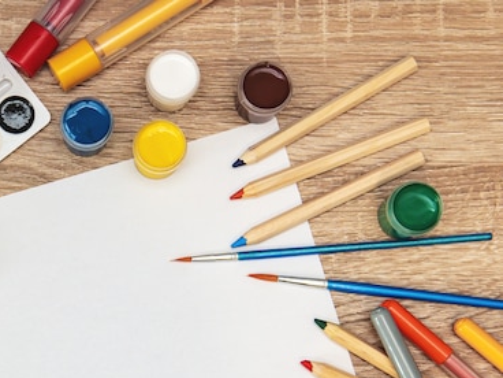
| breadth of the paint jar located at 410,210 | 0.038m. |
